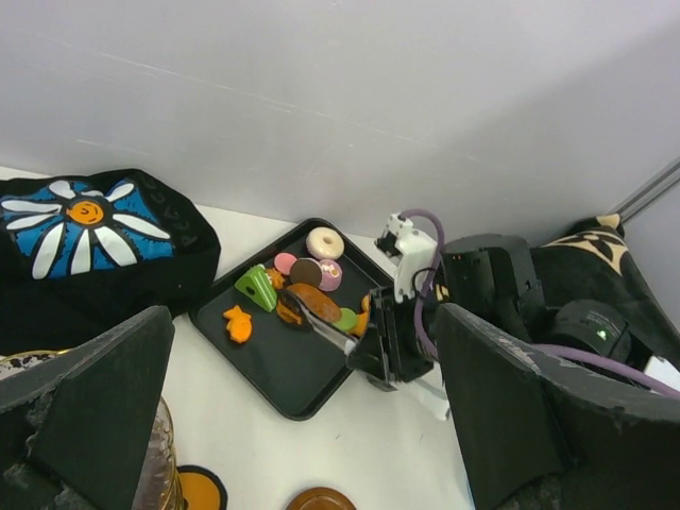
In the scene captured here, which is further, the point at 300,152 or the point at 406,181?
the point at 406,181

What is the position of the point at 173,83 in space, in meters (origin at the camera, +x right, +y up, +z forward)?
(-0.227, 0.234, 0.610)

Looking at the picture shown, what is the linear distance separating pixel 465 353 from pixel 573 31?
67.6cm

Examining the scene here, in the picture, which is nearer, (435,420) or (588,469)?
(588,469)

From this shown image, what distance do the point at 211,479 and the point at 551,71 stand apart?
721 millimetres

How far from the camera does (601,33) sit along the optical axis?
2.132 ft

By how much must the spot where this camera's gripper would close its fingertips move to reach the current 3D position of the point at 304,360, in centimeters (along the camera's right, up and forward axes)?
(-4.2, -14.0, 54.0)

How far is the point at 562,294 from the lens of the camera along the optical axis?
75.3 cm

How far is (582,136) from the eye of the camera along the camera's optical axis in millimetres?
789

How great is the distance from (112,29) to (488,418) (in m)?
0.62

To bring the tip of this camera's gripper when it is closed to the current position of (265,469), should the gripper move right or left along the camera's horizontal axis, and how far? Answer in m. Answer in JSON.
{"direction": "left", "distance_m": 0.083}

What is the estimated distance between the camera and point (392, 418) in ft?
2.27

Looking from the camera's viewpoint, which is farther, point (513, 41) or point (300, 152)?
point (300, 152)

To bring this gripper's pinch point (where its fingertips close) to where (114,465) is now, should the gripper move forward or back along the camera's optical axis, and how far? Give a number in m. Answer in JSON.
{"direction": "back", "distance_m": 0.049}

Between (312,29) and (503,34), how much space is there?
257 mm

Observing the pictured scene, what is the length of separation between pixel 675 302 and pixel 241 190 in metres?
0.78

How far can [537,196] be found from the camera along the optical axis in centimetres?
88.5

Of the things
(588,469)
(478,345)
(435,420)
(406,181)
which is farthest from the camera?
(406,181)

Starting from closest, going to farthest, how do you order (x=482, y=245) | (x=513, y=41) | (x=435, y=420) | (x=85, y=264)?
(x=482, y=245) → (x=85, y=264) → (x=513, y=41) → (x=435, y=420)

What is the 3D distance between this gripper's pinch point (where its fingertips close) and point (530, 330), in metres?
0.28

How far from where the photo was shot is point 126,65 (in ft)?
1.91

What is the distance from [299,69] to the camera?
24.57 inches

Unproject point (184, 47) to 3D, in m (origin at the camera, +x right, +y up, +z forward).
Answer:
(-0.200, 0.267, 0.575)

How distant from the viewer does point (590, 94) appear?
2.380 feet

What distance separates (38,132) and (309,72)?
40.0 centimetres

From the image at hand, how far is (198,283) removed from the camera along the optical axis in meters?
0.63

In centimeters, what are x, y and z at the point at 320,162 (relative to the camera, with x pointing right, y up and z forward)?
(-3.3, 15.2, 75.1)
